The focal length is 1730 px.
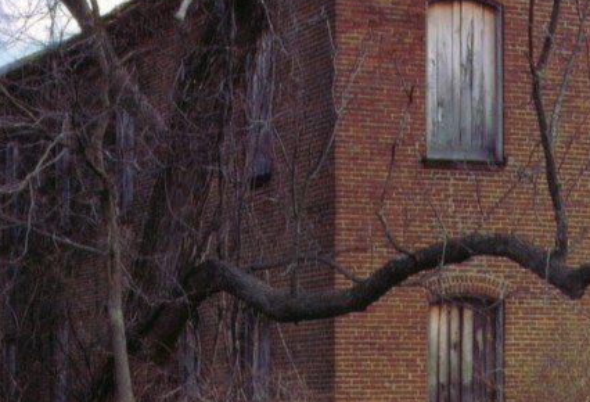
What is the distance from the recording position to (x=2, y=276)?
23.0 metres

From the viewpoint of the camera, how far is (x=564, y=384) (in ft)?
62.7

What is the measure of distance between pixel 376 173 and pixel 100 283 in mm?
3902

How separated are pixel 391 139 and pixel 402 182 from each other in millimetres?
577

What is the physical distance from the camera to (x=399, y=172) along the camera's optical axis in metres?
22.5

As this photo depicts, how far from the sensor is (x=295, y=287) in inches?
779

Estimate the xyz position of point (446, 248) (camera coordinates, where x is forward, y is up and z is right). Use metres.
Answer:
(17.77, -0.49, 1.56)

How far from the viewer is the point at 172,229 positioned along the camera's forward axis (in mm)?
20658

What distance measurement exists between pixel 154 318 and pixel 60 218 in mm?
1954

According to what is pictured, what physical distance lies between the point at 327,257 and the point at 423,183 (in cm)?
199

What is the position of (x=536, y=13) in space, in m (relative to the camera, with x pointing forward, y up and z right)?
(23.42, 2.55, 3.28)

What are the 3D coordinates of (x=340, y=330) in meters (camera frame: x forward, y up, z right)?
(22.00, -1.64, 0.57)

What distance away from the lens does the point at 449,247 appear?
17.8m

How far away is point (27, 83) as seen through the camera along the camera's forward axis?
20.3 metres

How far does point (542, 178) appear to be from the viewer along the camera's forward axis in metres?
23.2

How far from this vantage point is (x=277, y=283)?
23.4 meters

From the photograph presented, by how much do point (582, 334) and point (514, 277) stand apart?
119cm

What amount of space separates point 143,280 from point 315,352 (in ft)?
8.97
